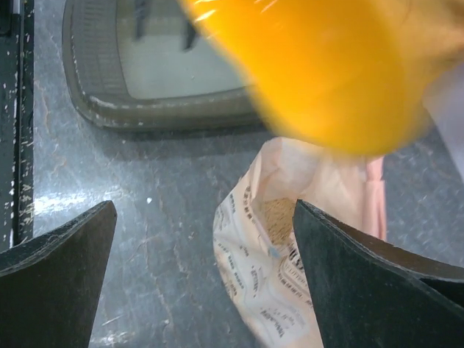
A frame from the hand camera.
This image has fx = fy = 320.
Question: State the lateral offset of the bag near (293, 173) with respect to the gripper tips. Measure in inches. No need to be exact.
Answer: right 3

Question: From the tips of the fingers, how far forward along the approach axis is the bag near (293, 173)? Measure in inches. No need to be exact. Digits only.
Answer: 4

